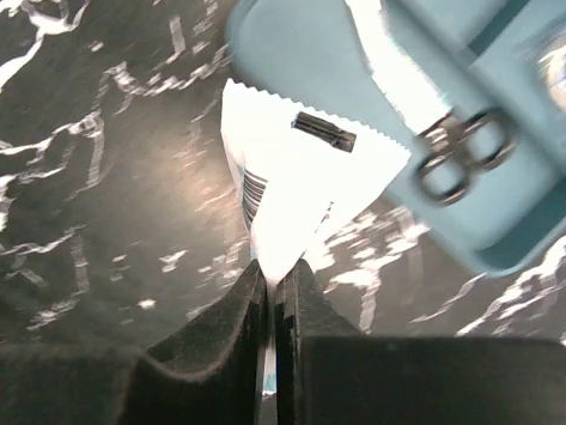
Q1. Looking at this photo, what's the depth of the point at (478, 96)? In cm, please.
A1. Roughly 26.6cm.

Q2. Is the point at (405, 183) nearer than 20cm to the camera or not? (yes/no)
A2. No.

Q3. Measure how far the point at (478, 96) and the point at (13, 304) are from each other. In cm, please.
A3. Roughly 30.3cm in a straight line.

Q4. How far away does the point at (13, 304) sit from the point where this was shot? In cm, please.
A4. Approximately 29.0cm.

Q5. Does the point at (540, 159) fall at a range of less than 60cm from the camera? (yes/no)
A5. Yes.

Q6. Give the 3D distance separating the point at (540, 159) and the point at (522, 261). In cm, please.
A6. Straight line: 6.4cm.

